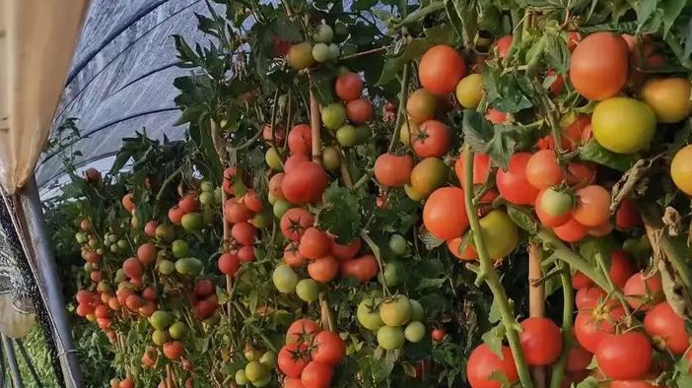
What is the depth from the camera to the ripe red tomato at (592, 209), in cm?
52.1
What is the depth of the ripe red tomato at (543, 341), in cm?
60.4
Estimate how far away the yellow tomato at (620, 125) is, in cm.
48.6
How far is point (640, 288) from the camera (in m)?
0.540
